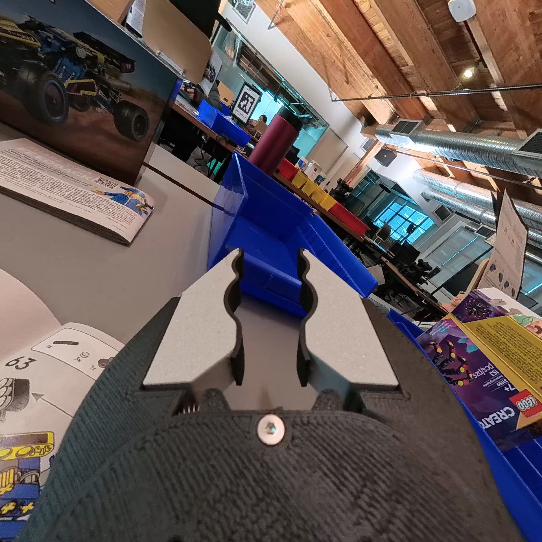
* **camera-nearest of the spot at x=55, y=52 and the spot at x=38, y=325:** The spot at x=38, y=325
* **the spot at x=450, y=152 depth value:** 151.7 in
* **farther item, the spot at x=95, y=359 vs the spot at x=406, y=110:** The spot at x=406, y=110
* **measured distance the spot at x=353, y=285 to the manual located at x=58, y=358:** 12.2 in
* **the manual located at x=58, y=358 or the spot at x=168, y=109 in front:** The manual located at x=58, y=358
* **distance from camera to the spot at x=353, y=285:** 12.9 in
